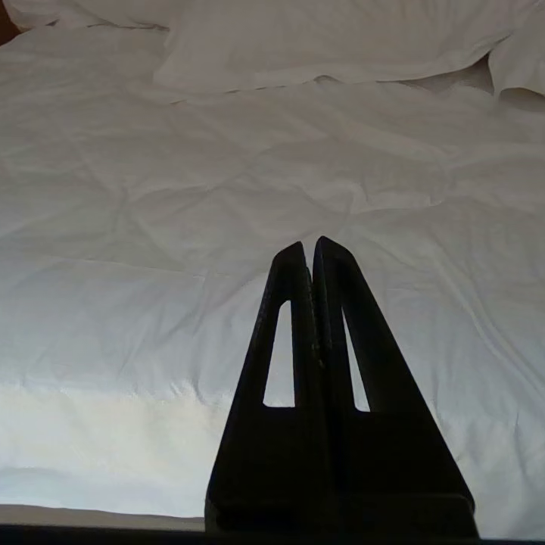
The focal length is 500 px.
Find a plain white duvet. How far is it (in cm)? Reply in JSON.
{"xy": [28, 248], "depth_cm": 61.0}
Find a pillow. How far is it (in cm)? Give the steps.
Pixel: (247, 44)
Edge pixels: (166, 46), (493, 46)
Size in pixels = 493 - 166 = 327 px
True size ~ 59.9 cm
Depth = focal length * true size / size in pixels = 500 * 59.9 / 327 = 91.6 cm
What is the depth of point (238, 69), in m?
0.92
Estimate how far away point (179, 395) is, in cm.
48.7
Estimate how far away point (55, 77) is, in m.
0.98
